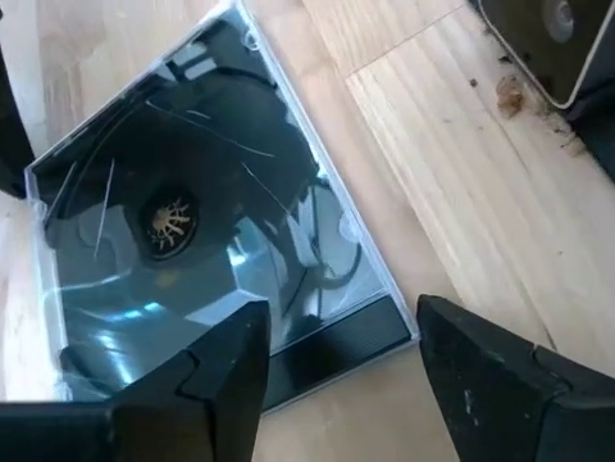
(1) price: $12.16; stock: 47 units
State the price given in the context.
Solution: $12.16
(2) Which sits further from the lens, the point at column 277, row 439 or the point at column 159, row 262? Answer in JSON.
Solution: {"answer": "point at column 159, row 262"}
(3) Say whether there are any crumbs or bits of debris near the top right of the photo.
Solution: Yes, there are.
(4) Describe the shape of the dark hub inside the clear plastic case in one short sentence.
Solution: The hub is round.
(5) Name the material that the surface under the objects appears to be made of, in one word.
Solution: Wood
